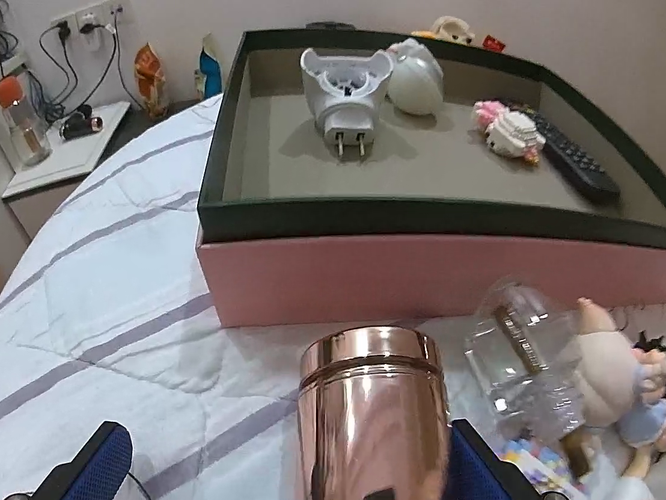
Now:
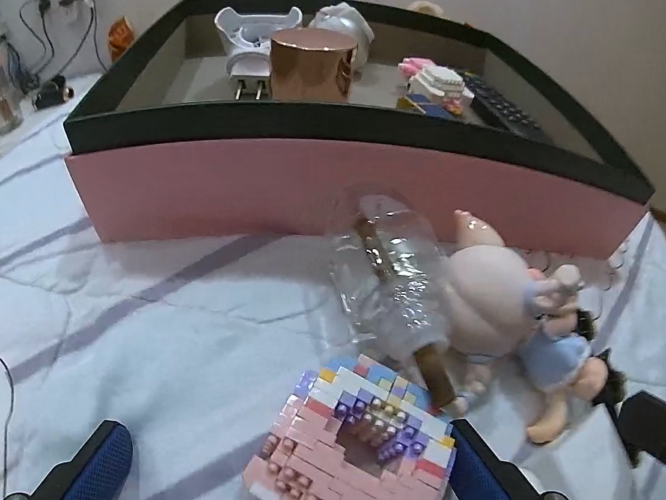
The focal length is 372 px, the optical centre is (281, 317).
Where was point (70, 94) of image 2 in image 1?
[98, 123]
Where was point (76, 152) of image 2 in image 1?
[206, 240]
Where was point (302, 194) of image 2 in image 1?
[448, 285]
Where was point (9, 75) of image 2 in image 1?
[33, 105]
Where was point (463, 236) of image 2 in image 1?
[584, 322]
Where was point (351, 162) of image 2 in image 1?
[497, 256]
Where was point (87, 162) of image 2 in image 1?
[220, 252]
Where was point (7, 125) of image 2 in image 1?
[35, 156]
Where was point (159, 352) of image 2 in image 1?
hidden
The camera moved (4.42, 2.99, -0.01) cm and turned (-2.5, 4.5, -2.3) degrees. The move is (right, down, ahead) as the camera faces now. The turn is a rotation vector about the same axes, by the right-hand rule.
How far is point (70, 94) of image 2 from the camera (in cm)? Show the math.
Same point in image 1: (98, 123)
Lens distortion: too large to triangulate
Depth by eye ≈ 75.4 cm
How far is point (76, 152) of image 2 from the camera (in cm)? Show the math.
Same point in image 1: (206, 240)
Lens distortion: too large to triangulate
Depth by eye ≈ 10.9 cm
